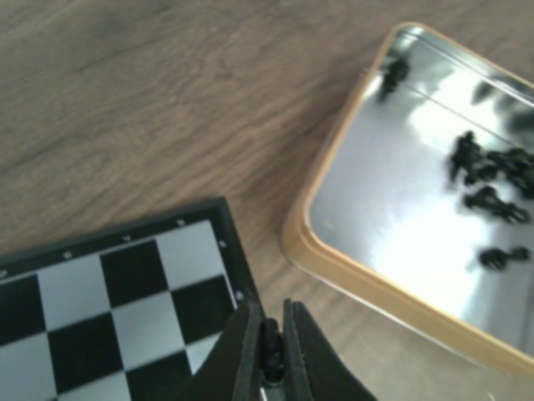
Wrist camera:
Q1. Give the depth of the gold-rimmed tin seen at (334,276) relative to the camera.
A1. 7.8in

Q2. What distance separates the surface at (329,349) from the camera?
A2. 2.5in

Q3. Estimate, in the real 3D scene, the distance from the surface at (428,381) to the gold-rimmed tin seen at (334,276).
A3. 3.7in

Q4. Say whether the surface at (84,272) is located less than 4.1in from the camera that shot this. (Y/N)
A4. N

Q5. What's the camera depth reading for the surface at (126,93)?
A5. 9.3in

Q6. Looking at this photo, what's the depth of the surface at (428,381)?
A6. 8.1in

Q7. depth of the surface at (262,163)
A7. 9.3in

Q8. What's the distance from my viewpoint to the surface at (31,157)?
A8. 8.2in

